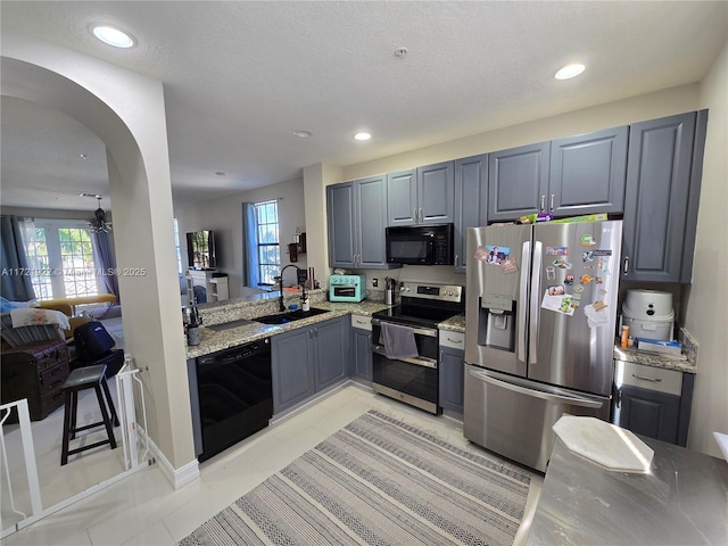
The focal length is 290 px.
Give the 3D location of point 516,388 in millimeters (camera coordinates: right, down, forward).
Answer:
(1077, 813, 2055)

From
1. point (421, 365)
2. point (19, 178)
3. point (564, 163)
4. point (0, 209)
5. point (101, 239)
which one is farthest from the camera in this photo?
point (101, 239)

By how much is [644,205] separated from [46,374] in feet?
17.2

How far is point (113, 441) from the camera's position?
7.64ft

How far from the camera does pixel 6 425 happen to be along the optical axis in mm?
2785

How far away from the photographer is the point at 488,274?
6.93ft

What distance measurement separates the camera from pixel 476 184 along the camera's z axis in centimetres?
259

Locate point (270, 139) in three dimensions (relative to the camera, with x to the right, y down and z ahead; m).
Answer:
(-0.90, -1.29, 2.81)

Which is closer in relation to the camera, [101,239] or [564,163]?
[564,163]

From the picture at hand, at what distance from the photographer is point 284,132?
2650mm

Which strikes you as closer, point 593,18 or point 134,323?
point 593,18

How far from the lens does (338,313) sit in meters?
3.16

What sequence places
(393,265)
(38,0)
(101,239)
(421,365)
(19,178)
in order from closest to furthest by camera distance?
(38,0) → (421,365) → (393,265) → (19,178) → (101,239)

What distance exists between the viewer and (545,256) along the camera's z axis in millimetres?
1869

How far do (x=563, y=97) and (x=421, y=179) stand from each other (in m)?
1.24

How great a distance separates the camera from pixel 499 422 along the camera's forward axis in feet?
7.09

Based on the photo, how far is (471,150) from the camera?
2.90 metres

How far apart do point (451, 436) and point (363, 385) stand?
114 centimetres

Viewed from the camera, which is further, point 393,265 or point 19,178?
point 19,178

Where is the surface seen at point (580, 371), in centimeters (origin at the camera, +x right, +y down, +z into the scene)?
(136, 62, 184)

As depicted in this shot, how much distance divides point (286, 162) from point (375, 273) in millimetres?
1771

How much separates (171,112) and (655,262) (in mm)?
3532

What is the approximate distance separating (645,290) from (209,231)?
268 inches
